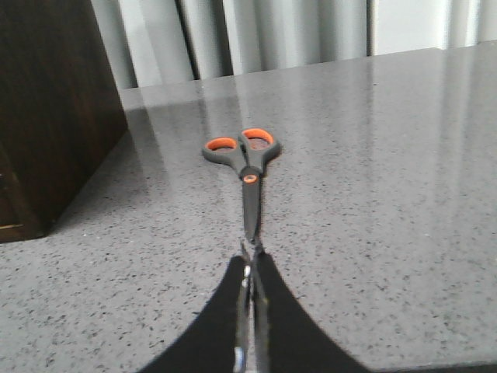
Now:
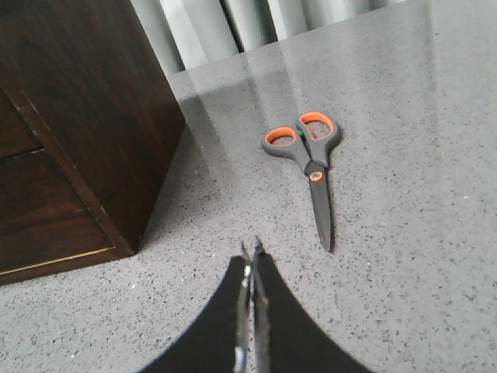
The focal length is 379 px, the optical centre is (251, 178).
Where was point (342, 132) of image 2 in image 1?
[280, 148]
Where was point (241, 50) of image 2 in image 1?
[197, 78]
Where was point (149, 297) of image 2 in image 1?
[50, 276]
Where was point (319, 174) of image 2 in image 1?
[253, 177]
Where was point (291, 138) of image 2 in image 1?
[231, 148]
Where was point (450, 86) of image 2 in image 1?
[381, 123]
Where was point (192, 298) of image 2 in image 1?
[98, 279]
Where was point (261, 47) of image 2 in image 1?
[216, 77]
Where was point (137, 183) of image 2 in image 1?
[61, 165]
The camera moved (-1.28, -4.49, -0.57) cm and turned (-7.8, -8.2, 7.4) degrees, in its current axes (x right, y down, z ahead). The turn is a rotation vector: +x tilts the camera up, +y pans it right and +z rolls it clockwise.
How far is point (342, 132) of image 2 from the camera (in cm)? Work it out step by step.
In image 1: (280, 148)
Lens distortion: small
Without the rotation = (280, 148) rotated by (7.8, 8.2, -7.4) degrees = (329, 87)
Shift in y = 87 - 132 = -45 px
Pixels from centre = 87 - 178 = -91 px
Depth = (focal length · move down - pixels from centre · move ahead) / shift = (379 · (-4.49) - (-91) · (-0.57)) / (-45) = (-1701.71 - 51.87) / (-45) = -1753.58 / (-45) = 39.0 cm
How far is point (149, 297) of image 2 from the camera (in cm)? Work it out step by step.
In image 1: (50, 276)
Lens distortion: small
Without the rotation = (50, 276) rotated by (7.8, 8.2, -7.4) degrees = (129, 238)
Shift in y = 238 - 297 = -59 px
Pixels from centre = 238 - 178 = 60 px
Depth = (focal length · move down - pixels from centre · move ahead) / shift = (379 · (-4.49) - 60 · (-0.57)) / (-59) = (-1701.71 - (-34.2)) / (-59) = -1667.51 / (-59) = 28.3 cm
